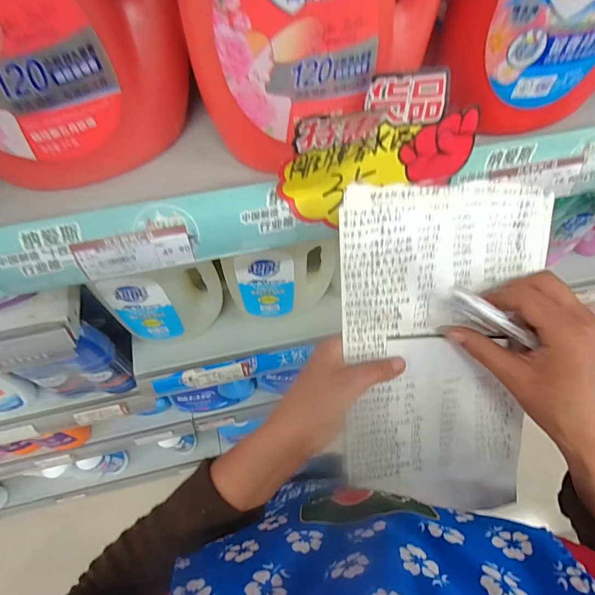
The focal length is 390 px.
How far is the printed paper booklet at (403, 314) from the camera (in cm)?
32.6
